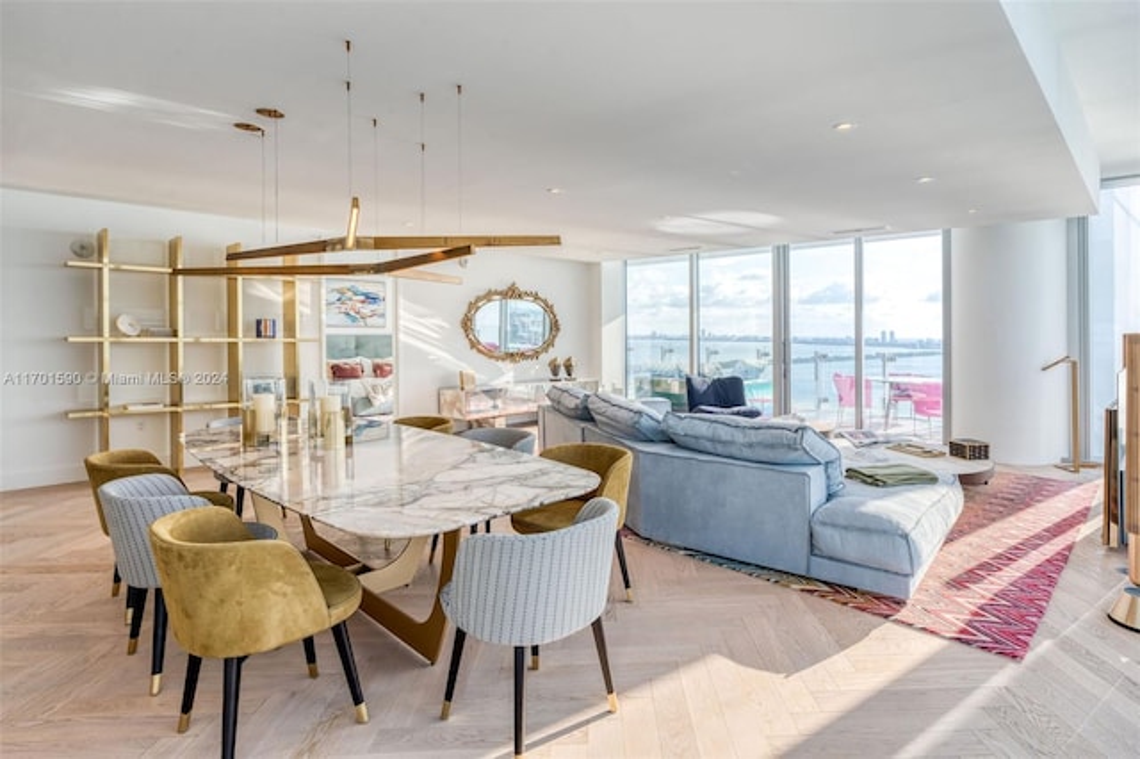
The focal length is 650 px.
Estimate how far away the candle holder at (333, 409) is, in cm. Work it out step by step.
Opposite edges: (327, 380), (332, 448)
Physical size ≈ 34.6 cm
Size in pixels = √((332 - 327)² + (448 - 380)²) = 68 px
Distance from the camera = focal length × physical size / size in pixels = 650 × 34.6 / 68 = 330.7 cm
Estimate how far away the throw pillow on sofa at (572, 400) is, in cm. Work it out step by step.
Opposite edges: (545, 395), (589, 408)
Physical size ≈ 34.0 cm
Size in pixels = √((589 - 545)² + (408 - 395)²) = 46 px
Distance from the camera = focal length × physical size / size in pixels = 650 × 34.0 / 46 = 480.4 cm
